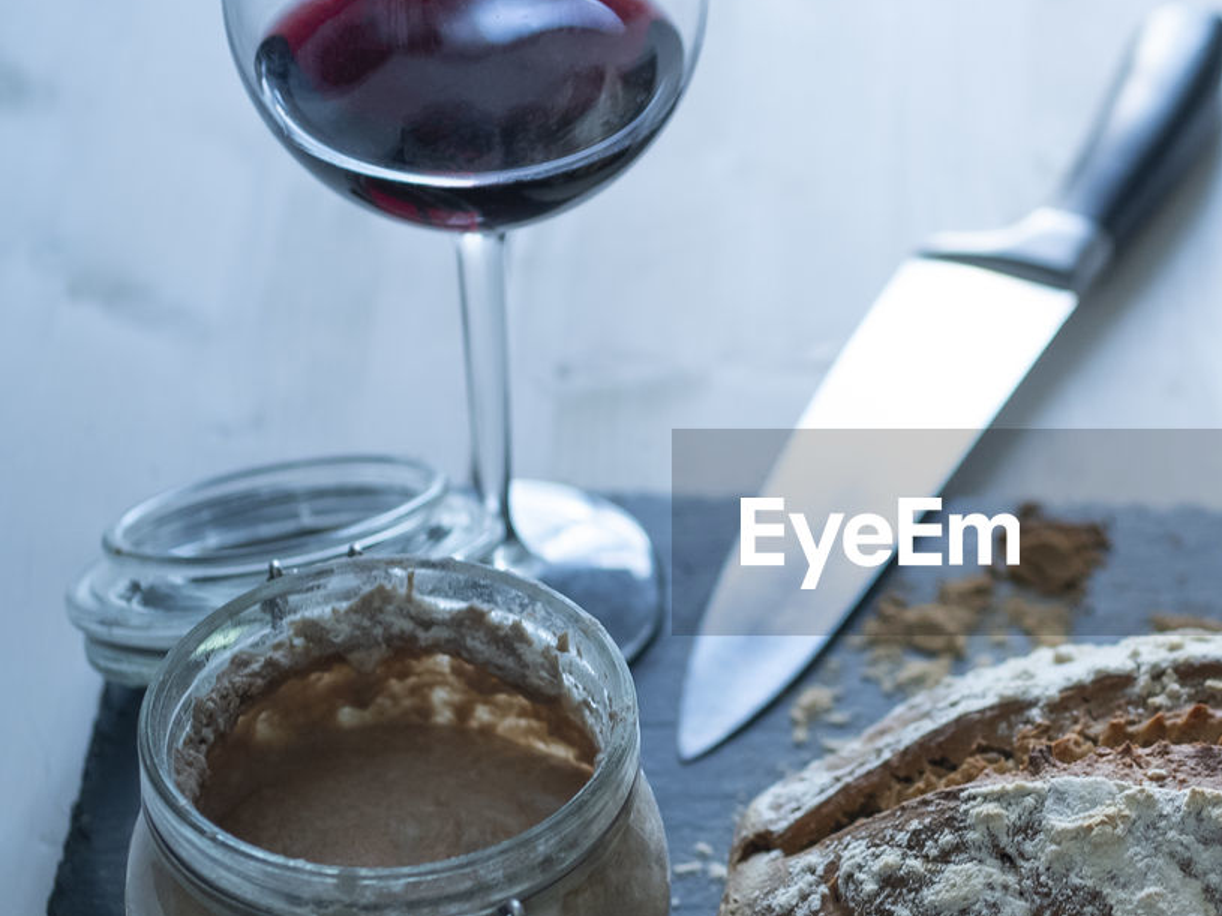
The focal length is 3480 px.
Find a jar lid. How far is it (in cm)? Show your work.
Location: (255, 538)
Edge pixels: (68, 607), (471, 492)
Size in pixels = √((471 − 68)² + (607 − 492)²) = 419 px
True size ≈ 10.0 cm
Depth = focal length × true size ÷ size in pixels = 3480 × 10.0 ÷ 419 = 83.1 cm
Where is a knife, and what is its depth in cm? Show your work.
Location: (951, 362)
Edge pixels: (679, 754), (1215, 17)
Size in pixels = √((1215 − 679)² + (754 − 17)²) = 911 px
True size ≈ 24.7 cm
Depth = focal length × true size ÷ size in pixels = 3480 × 24.7 ÷ 911 = 94.4 cm
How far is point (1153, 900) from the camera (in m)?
0.70
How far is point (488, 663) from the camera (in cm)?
73.3
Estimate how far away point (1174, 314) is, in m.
1.01
